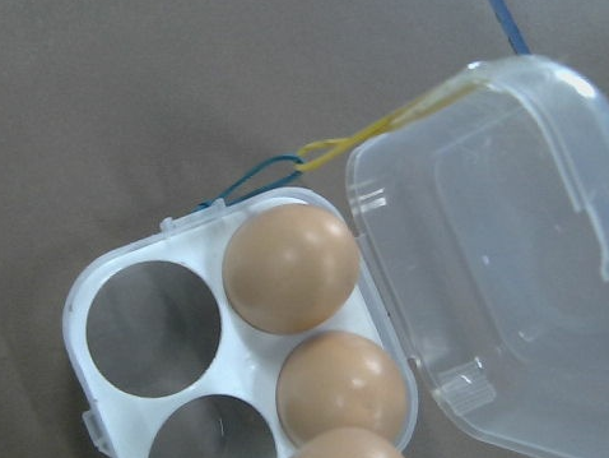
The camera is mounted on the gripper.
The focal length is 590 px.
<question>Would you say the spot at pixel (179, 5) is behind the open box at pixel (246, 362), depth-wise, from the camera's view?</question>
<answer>Yes.</answer>
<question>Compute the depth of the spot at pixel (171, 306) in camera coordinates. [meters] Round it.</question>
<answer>0.22 meters.</answer>
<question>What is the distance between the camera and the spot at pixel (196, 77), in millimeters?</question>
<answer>245 millimeters.</answer>
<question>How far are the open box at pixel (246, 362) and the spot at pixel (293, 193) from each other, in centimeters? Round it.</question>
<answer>7 centimeters.</answer>
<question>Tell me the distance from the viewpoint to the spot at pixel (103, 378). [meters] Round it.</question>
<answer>0.20 meters.</answer>
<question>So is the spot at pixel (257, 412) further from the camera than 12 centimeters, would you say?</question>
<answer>Yes.</answer>
